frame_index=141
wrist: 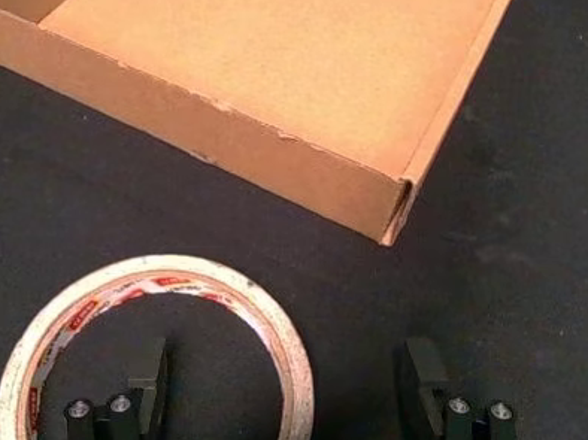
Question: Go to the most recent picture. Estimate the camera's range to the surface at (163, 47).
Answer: Approx. 0.263 metres

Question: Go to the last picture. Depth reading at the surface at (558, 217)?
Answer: Approx. 0.226 metres

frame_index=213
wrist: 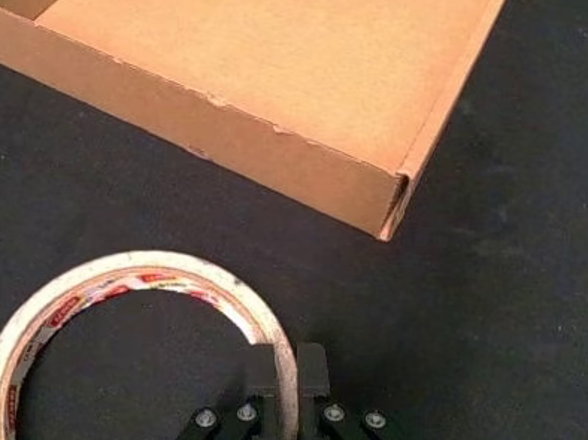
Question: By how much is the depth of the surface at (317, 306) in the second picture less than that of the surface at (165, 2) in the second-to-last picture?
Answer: 0.079 metres

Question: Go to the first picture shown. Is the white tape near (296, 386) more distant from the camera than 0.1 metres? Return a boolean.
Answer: True

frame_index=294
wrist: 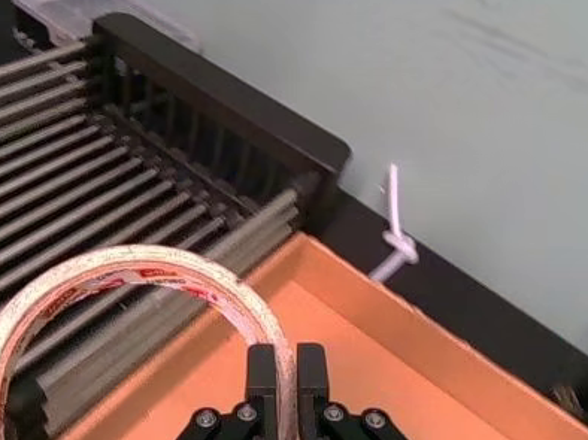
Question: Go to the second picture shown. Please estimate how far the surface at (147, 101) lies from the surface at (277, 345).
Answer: Approx. 0.102 metres

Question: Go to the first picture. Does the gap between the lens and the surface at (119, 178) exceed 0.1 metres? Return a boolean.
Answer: True

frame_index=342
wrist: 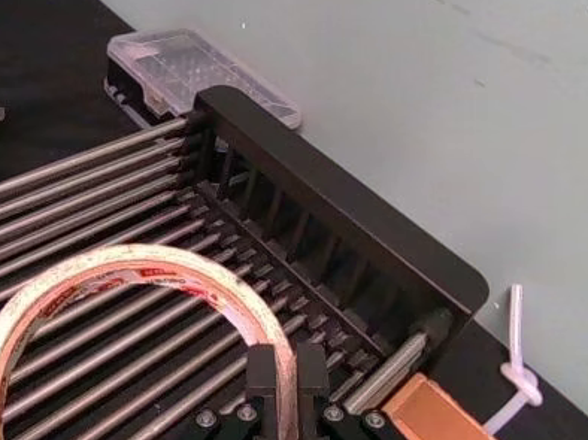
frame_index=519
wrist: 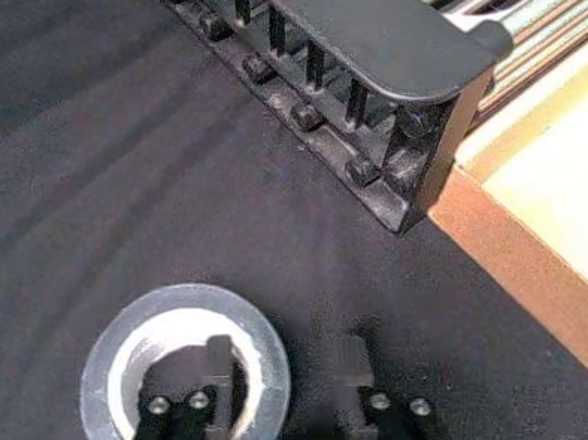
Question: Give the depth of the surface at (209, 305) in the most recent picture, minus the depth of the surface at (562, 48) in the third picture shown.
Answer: -0.139 metres

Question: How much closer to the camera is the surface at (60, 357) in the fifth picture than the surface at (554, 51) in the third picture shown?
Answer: 0.135 metres

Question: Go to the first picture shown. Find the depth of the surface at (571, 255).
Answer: Approx. 0.218 metres

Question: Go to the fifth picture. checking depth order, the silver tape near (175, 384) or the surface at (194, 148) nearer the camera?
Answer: The silver tape near (175, 384)

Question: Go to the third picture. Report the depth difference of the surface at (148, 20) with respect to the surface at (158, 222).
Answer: Approx. 0.114 metres

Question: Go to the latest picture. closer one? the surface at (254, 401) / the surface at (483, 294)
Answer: The surface at (254, 401)

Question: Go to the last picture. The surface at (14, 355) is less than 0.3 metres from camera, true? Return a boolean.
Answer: True

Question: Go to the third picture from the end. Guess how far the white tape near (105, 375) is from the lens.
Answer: Approx. 0.248 metres

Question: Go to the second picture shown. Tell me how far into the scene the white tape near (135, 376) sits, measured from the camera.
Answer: Approx. 0.186 metres

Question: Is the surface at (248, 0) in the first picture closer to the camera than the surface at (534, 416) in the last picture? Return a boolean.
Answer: False

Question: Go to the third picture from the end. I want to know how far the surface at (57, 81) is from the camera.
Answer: Approx. 0.397 metres

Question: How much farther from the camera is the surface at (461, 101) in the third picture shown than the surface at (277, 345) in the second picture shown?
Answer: 0.192 metres

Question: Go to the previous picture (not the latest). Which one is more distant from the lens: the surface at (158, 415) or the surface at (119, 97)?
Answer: The surface at (119, 97)

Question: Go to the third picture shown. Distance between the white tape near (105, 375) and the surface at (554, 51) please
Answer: Approx. 0.288 metres

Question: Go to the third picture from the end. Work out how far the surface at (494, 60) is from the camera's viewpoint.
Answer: Approx. 0.352 metres

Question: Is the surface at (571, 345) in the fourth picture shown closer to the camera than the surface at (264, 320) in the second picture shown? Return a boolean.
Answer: False

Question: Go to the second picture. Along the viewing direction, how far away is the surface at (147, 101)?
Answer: Approx. 0.217 metres

